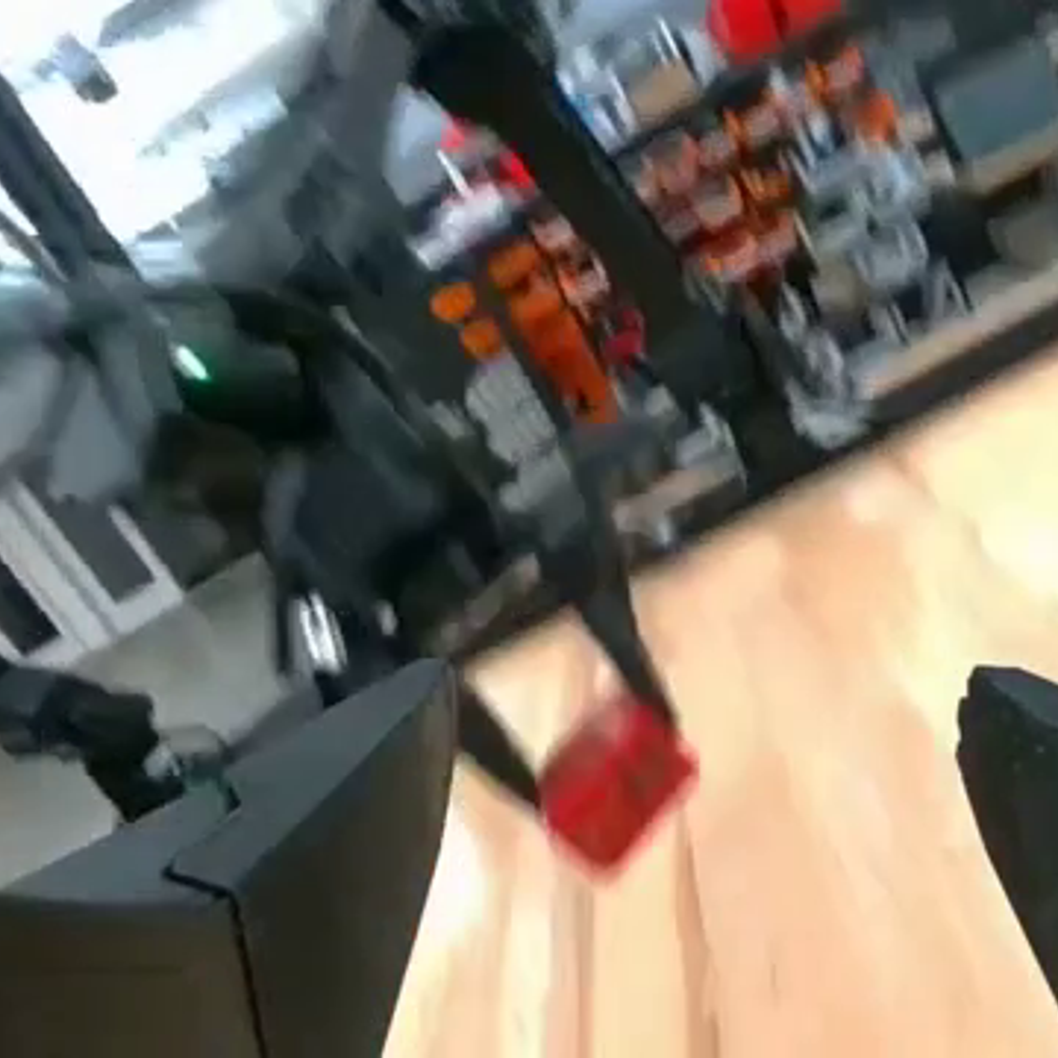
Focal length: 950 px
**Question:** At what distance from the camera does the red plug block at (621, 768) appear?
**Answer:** 11.4 in

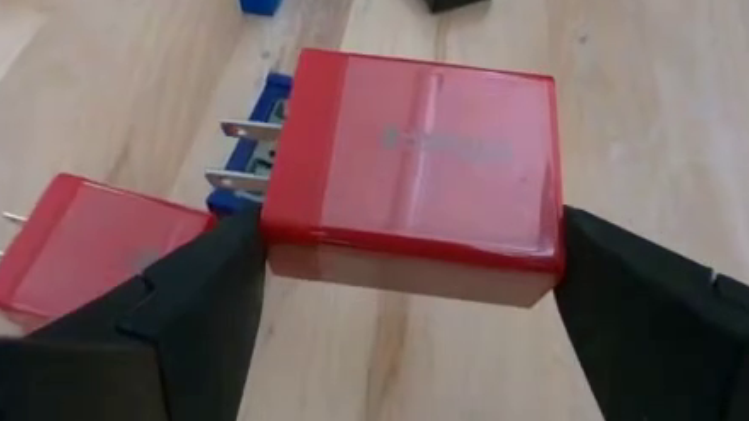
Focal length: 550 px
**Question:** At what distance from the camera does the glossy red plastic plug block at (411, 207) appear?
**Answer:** 3.9 in

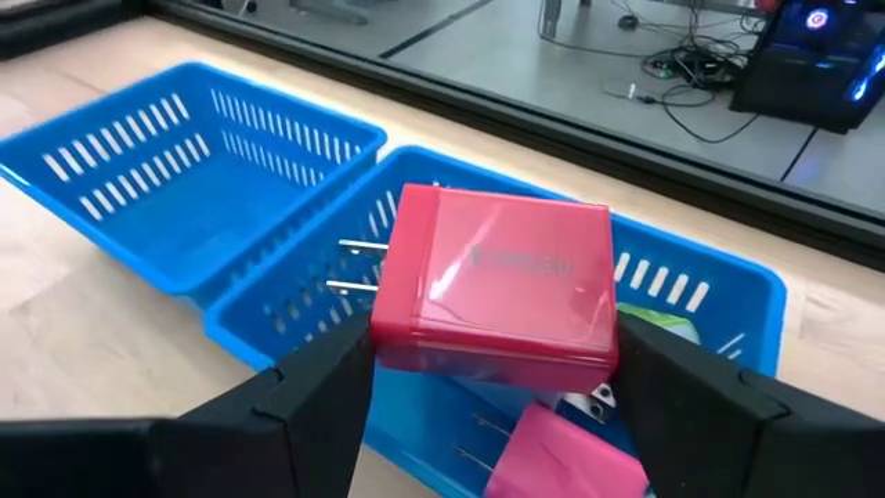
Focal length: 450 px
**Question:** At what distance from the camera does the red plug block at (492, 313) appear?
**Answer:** 3.7 in

